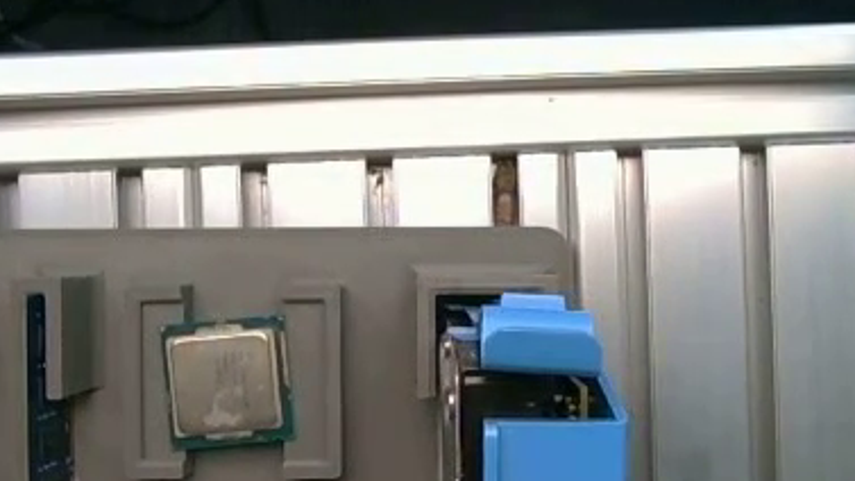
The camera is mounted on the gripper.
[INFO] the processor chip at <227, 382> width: 0.04 metres
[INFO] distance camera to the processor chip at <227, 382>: 0.27 metres
